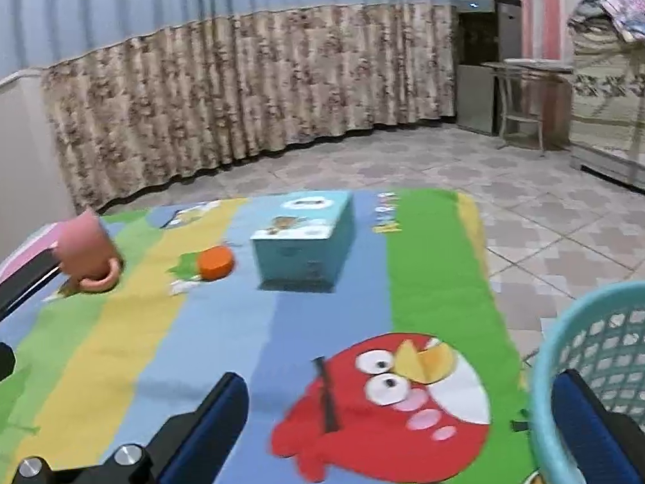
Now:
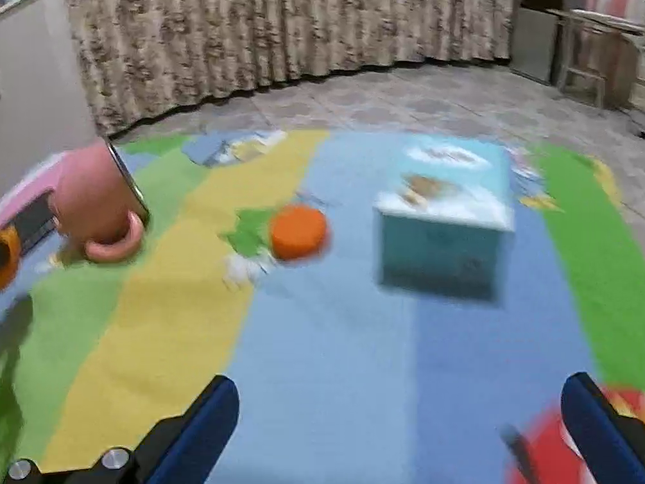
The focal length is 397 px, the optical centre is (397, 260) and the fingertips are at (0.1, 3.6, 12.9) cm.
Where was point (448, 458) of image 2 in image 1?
[278, 374]
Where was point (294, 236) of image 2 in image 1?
[214, 265]
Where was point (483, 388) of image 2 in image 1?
[308, 336]
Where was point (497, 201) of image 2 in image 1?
[327, 225]
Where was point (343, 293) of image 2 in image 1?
[236, 294]
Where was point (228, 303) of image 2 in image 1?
[169, 305]
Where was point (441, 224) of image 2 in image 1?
[283, 242]
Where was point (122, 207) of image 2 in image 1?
[106, 255]
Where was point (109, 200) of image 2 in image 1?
[97, 250]
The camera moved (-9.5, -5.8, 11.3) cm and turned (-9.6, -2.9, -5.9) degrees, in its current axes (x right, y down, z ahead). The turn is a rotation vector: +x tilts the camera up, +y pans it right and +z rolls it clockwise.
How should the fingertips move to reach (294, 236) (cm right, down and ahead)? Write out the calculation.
Match in image 1: (214, 265)
Lens distortion: too large to triangulate
Depth ~ 24.3 cm
Right of the camera ~ -6.5 cm
Down from the camera ~ -1.5 cm
Offset = (right, down, depth) - fingertips = (-6.5, -1.5, 24.3) - (0.1, 3.6, 12.9) = (-6.6, -5.1, 11.4) cm
Between the fingers? no
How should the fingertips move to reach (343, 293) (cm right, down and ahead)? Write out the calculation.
Match in image 1: (236, 294)
Lens distortion: too large to triangulate
Depth ~ 22.3 cm
Right of the camera = (x - centre x) * depth / focal length = (343 - 397) * 22.3 / 397 = -3.0 cm
Down from the camera = (y - centre y) * depth / focal length = (293 - 260) * 22.3 / 397 = 1.9 cm
Offset = (right, down, depth) - fingertips = (-3.0, 1.9, 22.3) - (0.1, 3.6, 12.9) = (-3.1, -1.7, 9.4) cm
Between the fingers? no
